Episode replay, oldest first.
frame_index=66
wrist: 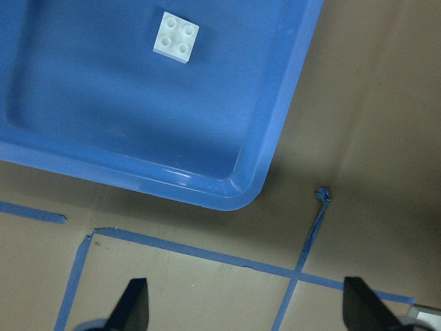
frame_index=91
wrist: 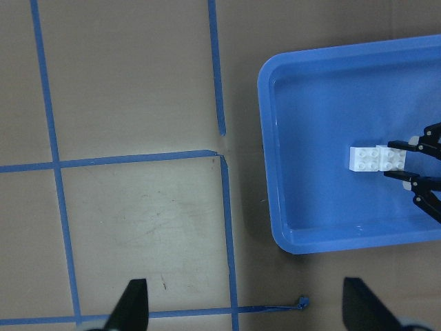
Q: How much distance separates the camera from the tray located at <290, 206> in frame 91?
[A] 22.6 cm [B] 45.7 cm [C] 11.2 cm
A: B
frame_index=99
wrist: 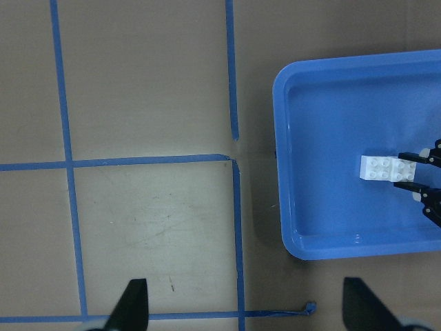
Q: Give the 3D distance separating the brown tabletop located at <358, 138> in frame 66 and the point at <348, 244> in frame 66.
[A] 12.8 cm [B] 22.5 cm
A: A
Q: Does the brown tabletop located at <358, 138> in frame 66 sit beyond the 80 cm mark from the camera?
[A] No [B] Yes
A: A
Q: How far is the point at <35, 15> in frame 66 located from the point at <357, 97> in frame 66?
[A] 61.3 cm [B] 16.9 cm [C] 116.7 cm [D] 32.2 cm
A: D
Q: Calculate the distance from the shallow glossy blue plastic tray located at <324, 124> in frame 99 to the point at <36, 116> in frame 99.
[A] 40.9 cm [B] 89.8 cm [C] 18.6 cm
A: A
